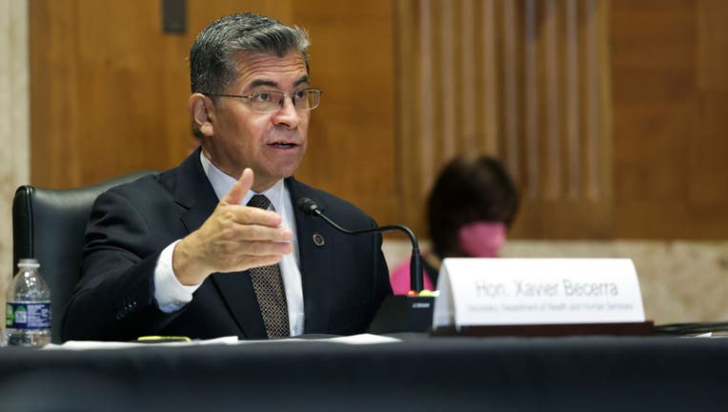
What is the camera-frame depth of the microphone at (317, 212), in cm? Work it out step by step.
Opposite edges: (301, 198), (423, 289)
True span parallel to the image plane ≈ 29.3 cm
Apparent span = √((423 - 301)² + (289 - 198)²) = 152 px
Focal length ≈ 2270 px
Depth = focal length × true span / apparent span = 2270 × 29.3 / 152 = 437.6 cm
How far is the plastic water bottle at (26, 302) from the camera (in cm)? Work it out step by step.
Opposite edges: (28, 258), (28, 346)
True span parallel to the image plane ≈ 16.0 cm
Apparent span = 346 - 258 = 88 px
Depth = focal length × true span / apparent span = 2270 × 16.0 / 88 = 412.7 cm
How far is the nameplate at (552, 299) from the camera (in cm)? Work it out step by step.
Opposite edges: (436, 293), (642, 293)
True span parallel to the image plane ≈ 31.3 cm
Apparent span = 642 - 436 = 206 px
Depth = focal length × true span / apparent span = 2270 × 31.3 / 206 = 344.9 cm
